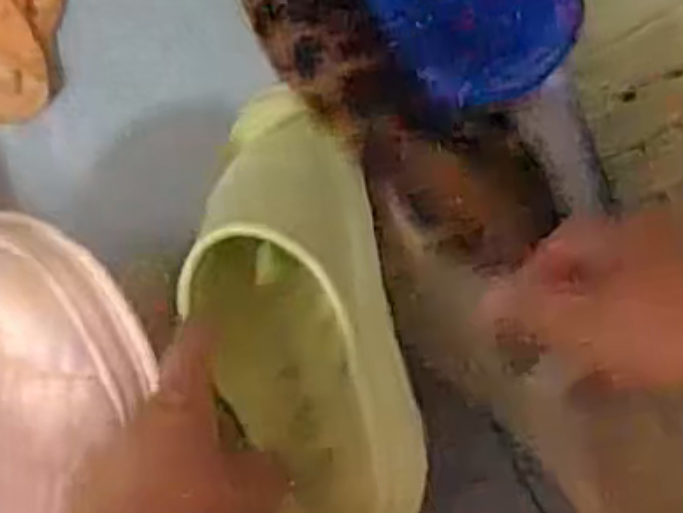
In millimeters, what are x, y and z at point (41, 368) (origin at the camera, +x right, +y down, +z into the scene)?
(-124, 47, 445)

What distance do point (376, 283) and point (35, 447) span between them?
162mm

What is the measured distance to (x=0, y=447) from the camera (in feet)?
1.539

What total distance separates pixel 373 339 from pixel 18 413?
0.505ft

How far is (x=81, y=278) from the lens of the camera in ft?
1.478

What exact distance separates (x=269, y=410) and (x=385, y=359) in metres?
0.070

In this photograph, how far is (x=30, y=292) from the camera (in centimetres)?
44.6

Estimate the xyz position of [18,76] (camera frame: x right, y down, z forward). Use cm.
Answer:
(-18.1, -10.0, 61.1)

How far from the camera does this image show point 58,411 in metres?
0.445

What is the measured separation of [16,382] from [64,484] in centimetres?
4.7

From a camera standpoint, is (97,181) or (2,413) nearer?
(2,413)

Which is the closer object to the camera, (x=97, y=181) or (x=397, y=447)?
(x=397, y=447)

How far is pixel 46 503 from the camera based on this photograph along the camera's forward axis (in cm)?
45.4

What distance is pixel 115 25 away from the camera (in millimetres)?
635

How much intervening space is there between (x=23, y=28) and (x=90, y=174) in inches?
3.52

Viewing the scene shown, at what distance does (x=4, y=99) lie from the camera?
2.008ft

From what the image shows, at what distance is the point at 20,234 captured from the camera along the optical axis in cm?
45.3

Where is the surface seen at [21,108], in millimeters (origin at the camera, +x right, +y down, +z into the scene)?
(-181, -84, 618)

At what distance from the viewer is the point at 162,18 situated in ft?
2.117

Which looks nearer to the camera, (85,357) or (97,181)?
(85,357)

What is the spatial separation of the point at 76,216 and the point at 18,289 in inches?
8.05
